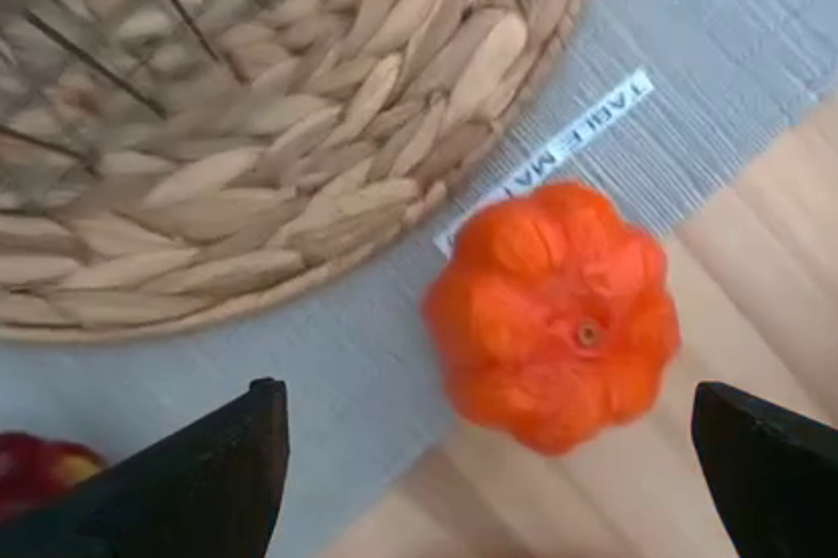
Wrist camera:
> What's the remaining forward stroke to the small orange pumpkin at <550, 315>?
6.7 cm.
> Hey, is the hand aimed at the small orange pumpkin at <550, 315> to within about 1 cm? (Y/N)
N.
